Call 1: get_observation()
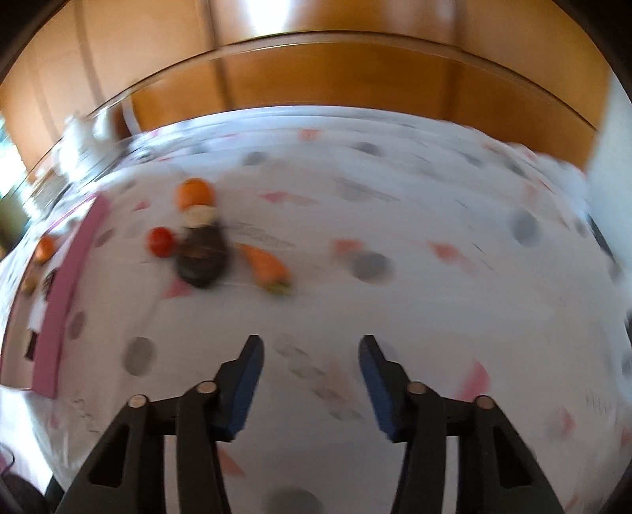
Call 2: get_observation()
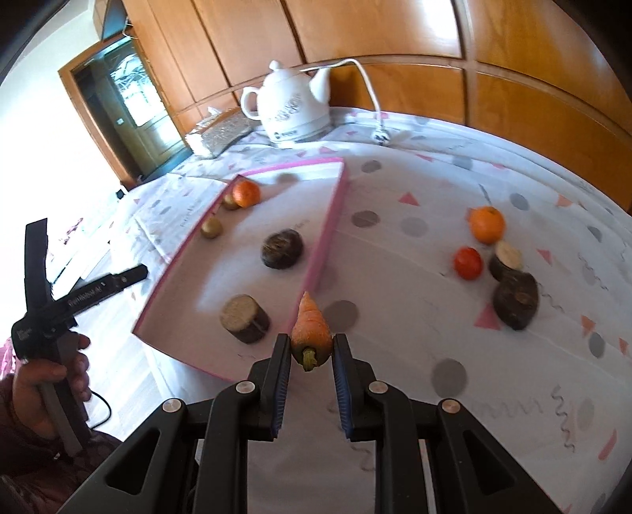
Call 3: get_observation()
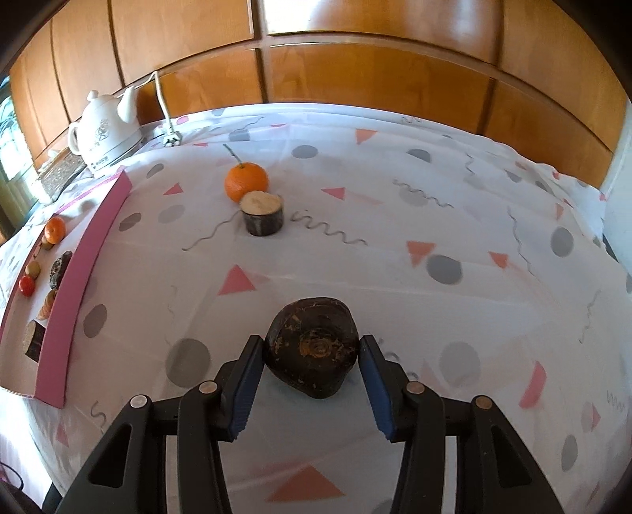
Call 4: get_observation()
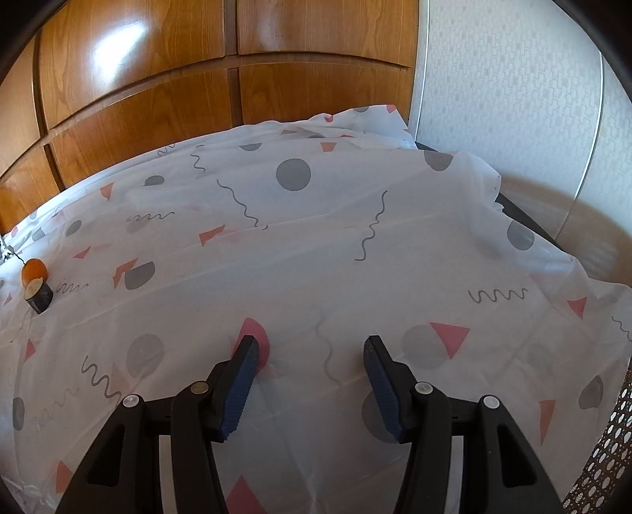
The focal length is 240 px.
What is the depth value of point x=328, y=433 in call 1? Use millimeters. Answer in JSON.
{"answer_mm": 110}
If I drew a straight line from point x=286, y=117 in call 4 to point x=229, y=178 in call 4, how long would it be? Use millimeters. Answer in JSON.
{"answer_mm": 261}
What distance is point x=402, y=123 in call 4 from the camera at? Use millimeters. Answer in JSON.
{"answer_mm": 322}
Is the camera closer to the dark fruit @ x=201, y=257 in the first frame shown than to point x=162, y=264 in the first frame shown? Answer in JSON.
{"answer": true}
